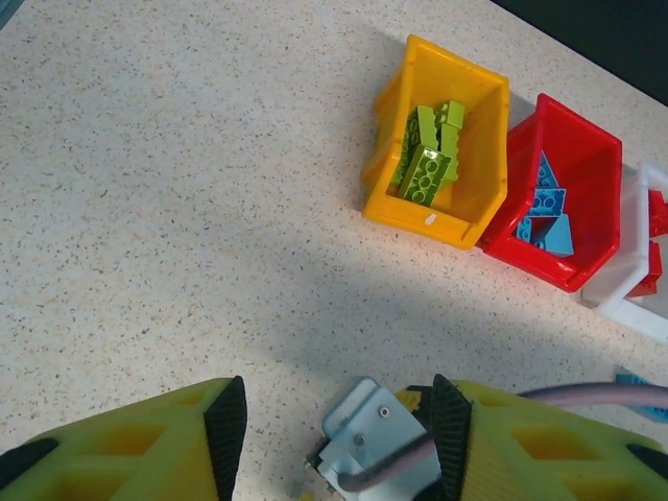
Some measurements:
Would the blue lego at (553, 239) have to move rightward in the picture to reach its centre?
Options: yes | no
-> no
If every pixel's x is replaced by the image width minus x, which side of the blue lego at (553, 239) does the green brick at (430, 171) land on, right or left?
Options: left | right
-> right
